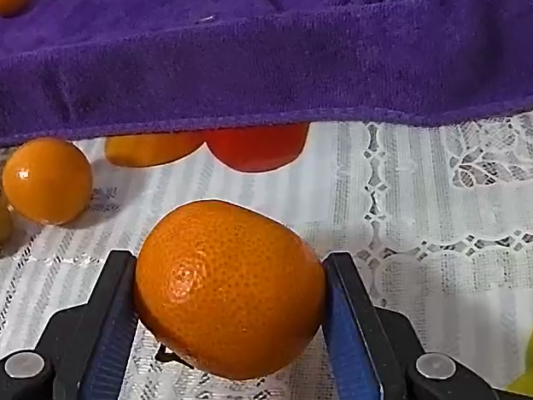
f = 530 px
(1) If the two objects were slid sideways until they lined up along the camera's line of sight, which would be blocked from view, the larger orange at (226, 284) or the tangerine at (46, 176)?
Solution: The tangerine.
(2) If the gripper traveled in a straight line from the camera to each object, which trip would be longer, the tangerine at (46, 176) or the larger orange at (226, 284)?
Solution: The tangerine.
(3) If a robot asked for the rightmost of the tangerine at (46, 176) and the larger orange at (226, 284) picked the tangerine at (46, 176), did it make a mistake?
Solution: Yes.
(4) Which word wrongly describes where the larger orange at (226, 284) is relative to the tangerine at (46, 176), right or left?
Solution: Left.
